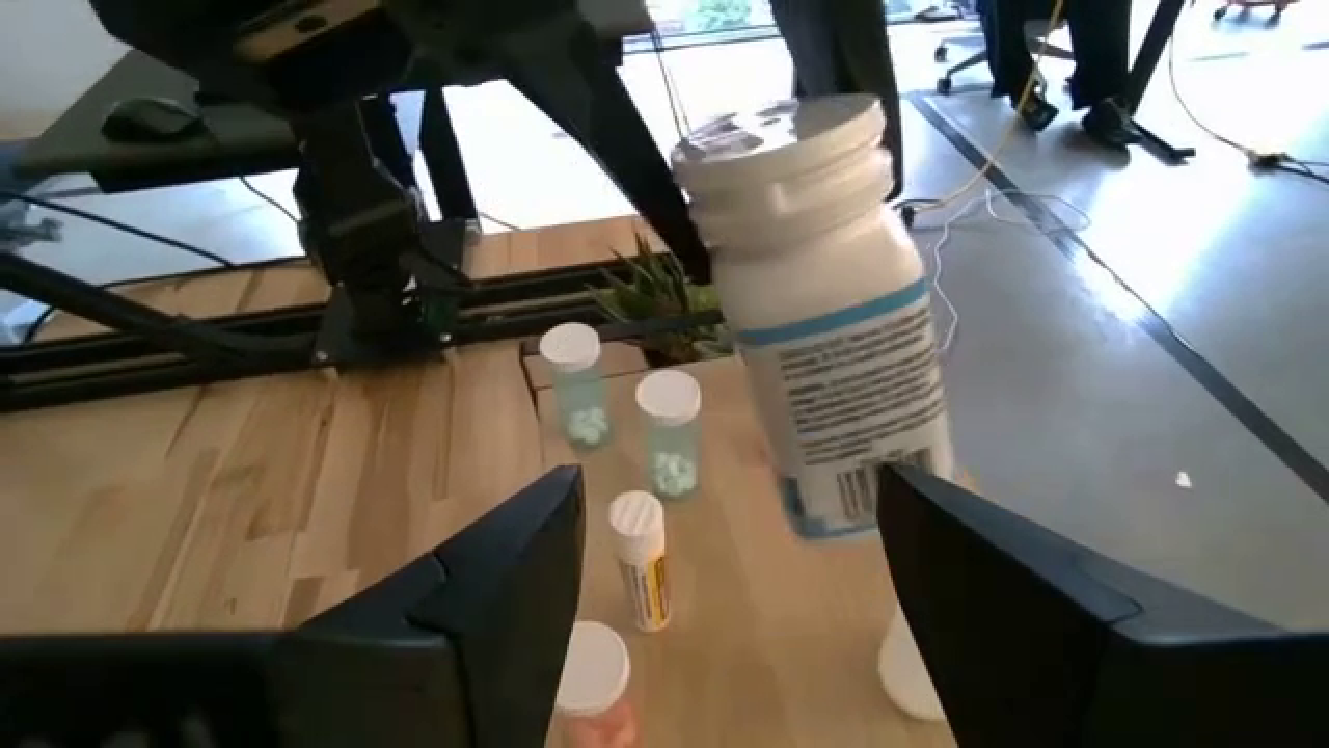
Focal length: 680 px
<question>I'd like to know the distance between the cap at [667, 387] and the blue-banded supplement label at [842, 366]. Measure in m. Answer in a sentence.</question>
<answer>The 3D distance between the cap at [667, 387] and the blue-banded supplement label at [842, 366] comes to 0.163 meters.</answer>
<question>Looking at the picture, what's the actual width of the cap at [667, 387], in m? Answer in a sentence.</question>
<answer>A grasp on the cap at [667, 387] requires a jaw opening of about 0.026 meters.</answer>
<question>I want to know how far the blue-banded supplement label at [842, 366] is from the camera. Measure in m. Answer in a sentence.</question>
<answer>The camera is separated from the blue-banded supplement label at [842, 366] by 0.120 meters.</answer>
